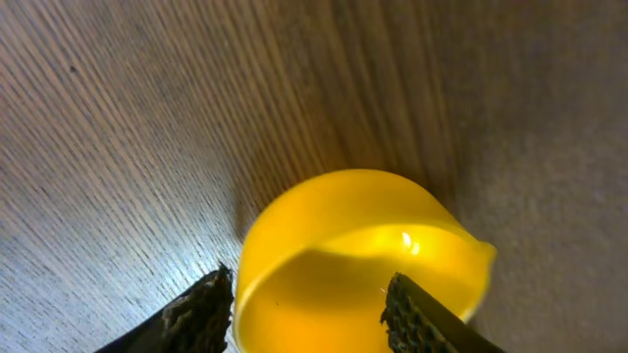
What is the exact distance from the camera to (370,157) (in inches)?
3.79

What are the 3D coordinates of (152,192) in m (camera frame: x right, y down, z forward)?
(-0.049, 0.005, 0.095)

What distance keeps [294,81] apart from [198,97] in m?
0.026

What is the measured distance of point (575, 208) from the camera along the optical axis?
0.113 meters

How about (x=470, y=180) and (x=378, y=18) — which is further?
(x=470, y=180)

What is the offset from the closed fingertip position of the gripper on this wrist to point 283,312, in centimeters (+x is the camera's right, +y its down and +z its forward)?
(-0.9, 0.8, 0.2)

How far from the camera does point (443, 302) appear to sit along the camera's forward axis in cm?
9.0

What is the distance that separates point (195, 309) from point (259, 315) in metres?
0.025

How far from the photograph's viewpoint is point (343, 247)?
104mm

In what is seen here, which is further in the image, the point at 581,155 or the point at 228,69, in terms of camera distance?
the point at 581,155

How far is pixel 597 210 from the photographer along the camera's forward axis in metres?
0.114

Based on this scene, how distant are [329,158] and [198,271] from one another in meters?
0.060

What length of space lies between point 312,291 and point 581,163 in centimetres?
9.9

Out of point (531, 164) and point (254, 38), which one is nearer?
point (254, 38)

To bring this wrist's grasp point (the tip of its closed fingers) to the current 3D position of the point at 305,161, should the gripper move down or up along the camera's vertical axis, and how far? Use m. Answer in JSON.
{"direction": "up", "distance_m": 0.038}

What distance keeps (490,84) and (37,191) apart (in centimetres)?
13.5

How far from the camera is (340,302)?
0.104 metres

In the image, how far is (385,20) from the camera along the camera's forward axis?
80 mm

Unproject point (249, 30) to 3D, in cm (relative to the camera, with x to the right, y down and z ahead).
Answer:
(-1.6, -3.6, 7.9)

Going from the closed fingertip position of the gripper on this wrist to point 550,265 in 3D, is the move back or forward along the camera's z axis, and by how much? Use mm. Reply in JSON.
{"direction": "forward", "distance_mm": 29}

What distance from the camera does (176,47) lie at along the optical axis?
0.259 ft

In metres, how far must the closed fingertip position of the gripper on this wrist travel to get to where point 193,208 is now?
0.044

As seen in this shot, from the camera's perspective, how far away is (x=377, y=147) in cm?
9.5

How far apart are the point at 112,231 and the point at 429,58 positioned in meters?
0.108

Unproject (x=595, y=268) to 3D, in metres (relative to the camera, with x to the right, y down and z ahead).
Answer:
(0.113, 0.037, 0.127)
